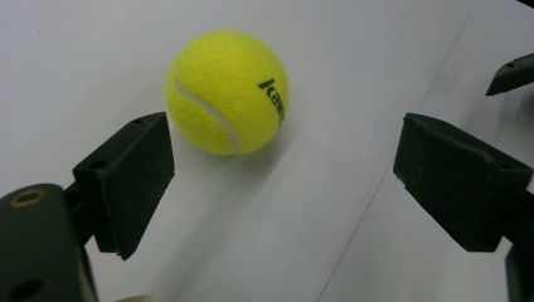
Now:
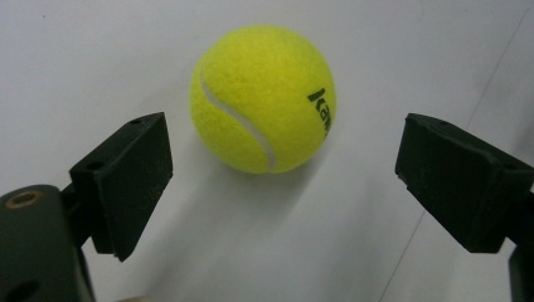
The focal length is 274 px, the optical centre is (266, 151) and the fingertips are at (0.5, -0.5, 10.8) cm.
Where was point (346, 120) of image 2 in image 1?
[308, 111]
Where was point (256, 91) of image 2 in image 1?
[215, 81]
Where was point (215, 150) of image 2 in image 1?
[187, 134]
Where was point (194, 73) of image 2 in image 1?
[168, 72]
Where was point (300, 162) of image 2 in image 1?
[261, 144]
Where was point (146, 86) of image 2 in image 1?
[132, 88]
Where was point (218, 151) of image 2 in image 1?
[189, 135]
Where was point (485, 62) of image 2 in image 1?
[433, 58]
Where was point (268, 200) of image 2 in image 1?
[239, 181]
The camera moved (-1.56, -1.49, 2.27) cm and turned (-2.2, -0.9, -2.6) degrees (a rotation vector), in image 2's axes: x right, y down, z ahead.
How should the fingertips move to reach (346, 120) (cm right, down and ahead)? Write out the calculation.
In image 1: (308, 111)
Lens distortion: small
With the camera's turn undone = (308, 111) rotated by (2.2, 0.9, 2.6) degrees = (315, 102)
Disparity in x = 315 − 346 = -31 px
Pixels from centre = 315 − 266 = 49 px
Depth = (focal length × move right − pixels from centre × move ahead) / disparity = (274 × (-1.56) − 49 × 2.27) / (-31) = (-427.44 − 111.23) / (-31) = -538.67 / (-31) = 17.4 cm
Right of the camera = (x − centre x) × depth / focal length = (346 − 266) × 17.4 / 274 = 5.1 cm
Down from the camera = (y − centre y) × depth / focal length = (120 − 151) × 17.4 / 274 = -2.0 cm
From the fingertips = (right, down, depth) − fingertips = (5.1, -2.0, 17.4) − (0.5, -0.5, 10.8) = (4.6, -1.5, 6.6) cm
If I closed now, would that point be between the fingertips? no
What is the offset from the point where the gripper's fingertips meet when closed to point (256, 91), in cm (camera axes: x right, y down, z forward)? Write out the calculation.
In image 1: (215, 81)
Lens distortion: small
With the camera's turn undone = (215, 81) rotated by (2.2, 0.9, 2.6) degrees = (222, 68)
Disparity in x = 222 − 256 = -34 px
Pixels from centre = 222 − 266 = -44 px
Depth = (focal length × move right − pixels from centre × move ahead) / disparity = (274 × (-1.56) − (-44) × 2.27) / (-34) = (-427.44 − (-99.88)) / (-34) = -327.56 / (-34) = 9.6 cm
Right of the camera = (x − centre x) × depth / focal length = (256 − 266) × 9.6 / 274 = -0.4 cm
Down from the camera = (y − centre y) × depth / focal length = (91 − 151) × 9.6 / 274 = -2.1 cm
From the fingertips = (right, down, depth) − fingertips = (-0.4, -2.1, 9.6) − (0.5, -0.5, 10.8) = (-0.9, -1.6, -1.2) cm
If I closed now, would that point be between the fingertips? no
